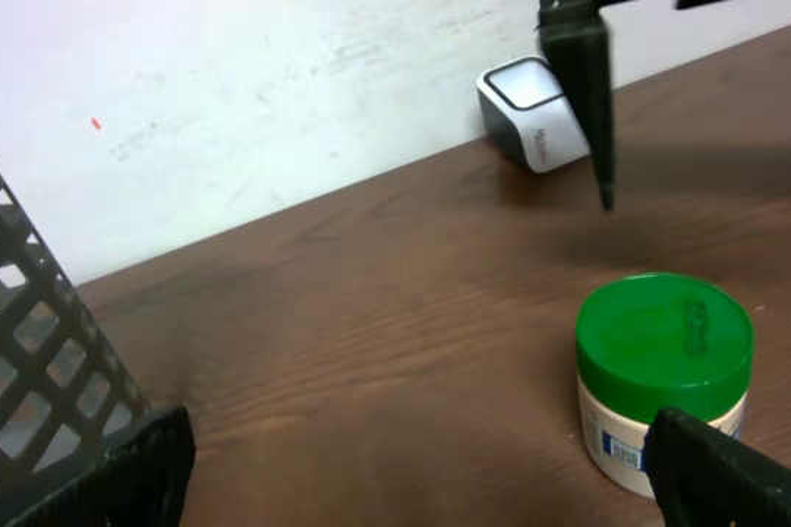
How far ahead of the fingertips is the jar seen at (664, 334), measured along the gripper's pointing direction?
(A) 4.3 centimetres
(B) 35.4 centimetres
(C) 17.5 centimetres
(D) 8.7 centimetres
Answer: D
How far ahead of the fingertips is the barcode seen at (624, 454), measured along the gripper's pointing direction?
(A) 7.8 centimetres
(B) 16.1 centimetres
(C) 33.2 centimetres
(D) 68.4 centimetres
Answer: A
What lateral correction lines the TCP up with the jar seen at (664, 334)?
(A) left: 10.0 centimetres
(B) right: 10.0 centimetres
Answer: B
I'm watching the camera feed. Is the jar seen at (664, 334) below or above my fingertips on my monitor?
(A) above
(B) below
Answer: A
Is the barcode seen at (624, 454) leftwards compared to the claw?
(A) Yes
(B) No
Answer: B
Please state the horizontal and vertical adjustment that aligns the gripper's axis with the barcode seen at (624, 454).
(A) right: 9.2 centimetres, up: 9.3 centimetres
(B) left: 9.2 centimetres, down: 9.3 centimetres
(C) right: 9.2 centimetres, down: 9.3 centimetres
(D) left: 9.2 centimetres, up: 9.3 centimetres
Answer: C
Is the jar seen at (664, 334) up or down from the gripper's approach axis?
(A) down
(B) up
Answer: A
